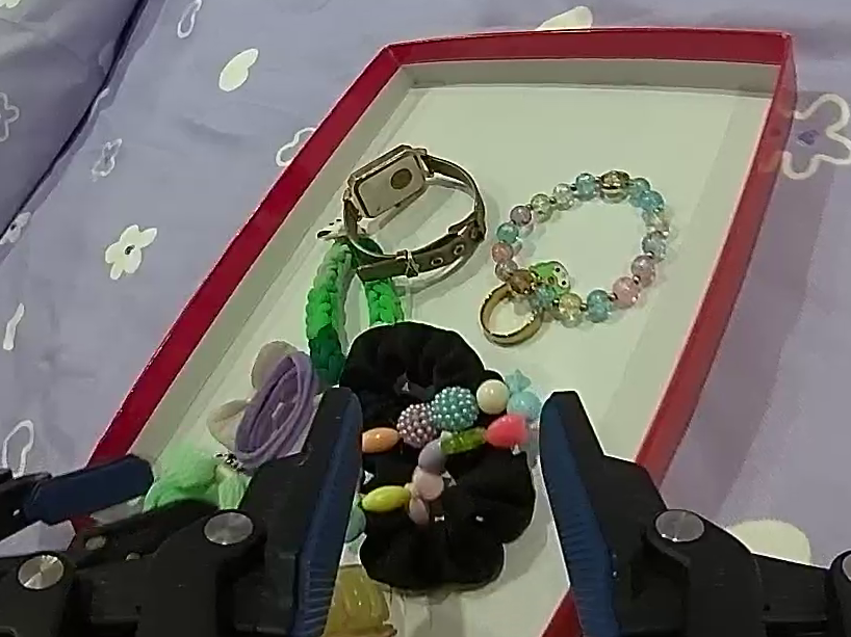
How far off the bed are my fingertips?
0.060 m

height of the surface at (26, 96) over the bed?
0.082 m

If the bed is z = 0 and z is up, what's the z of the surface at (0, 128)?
0.081 m

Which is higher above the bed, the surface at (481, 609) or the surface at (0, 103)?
The surface at (0, 103)

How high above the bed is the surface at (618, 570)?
0.083 m

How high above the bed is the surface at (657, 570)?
0.081 m

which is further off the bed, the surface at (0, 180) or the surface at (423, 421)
The surface at (0, 180)

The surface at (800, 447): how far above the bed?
0.000 m

